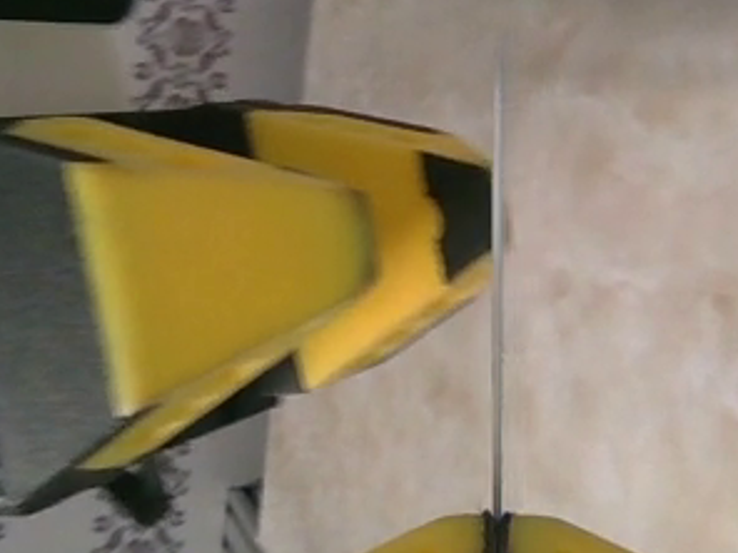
Q: Along the viewing direction, how far away is the point at (387, 6)?
[A] 29.3cm
[B] 109.0cm
[C] 56.5cm
A: C
Q: What's the distance from my viewpoint to the point at (614, 158)?
[A] 16.4cm
[B] 7.7cm
[C] 35.2cm
A: C
Q: How far would I have to move to get from the point at (387, 6) to the point at (711, 342) in a straight line?
[A] 33.3cm
[B] 65.1cm
[C] 248.4cm
[D] 127.2cm
A: A
Q: The point at (28, 449) and the point at (295, 437): which one is nearer to the camera?
[A] the point at (295, 437)
[B] the point at (28, 449)
A: B
Q: Range to the point at (370, 404)?
[A] 56.3cm
[B] 36.7cm
[C] 86.2cm
[D] 132.1cm
A: A
Q: Checking: how far is the point at (711, 342) from my camera right now?
[A] 30.0cm
[B] 17.3cm
[C] 10.0cm
[D] 52.2cm
A: A
Q: Estimate the camera's range to the point at (260, 342).
[A] 8.9cm
[B] 14.0cm
A: B
Q: Estimate how far the point at (260, 342) lies from the point at (370, 404) in the physical scene.
[A] 73.0cm
[B] 42.8cm
A: B
